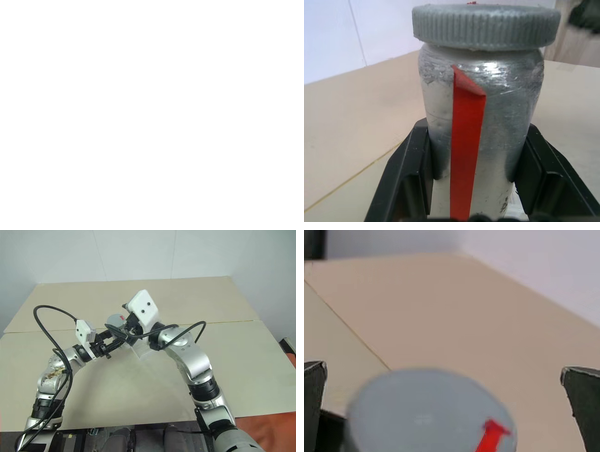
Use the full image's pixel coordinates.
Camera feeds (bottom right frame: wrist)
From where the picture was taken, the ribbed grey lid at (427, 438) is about 4 inches away.
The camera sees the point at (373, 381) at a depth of 5 inches.
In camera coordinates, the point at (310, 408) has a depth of 3 inches.
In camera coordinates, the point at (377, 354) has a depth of 18 inches.
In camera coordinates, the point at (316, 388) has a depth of 4 inches.
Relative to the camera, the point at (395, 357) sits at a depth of 18 inches.
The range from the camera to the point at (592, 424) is 4 inches.
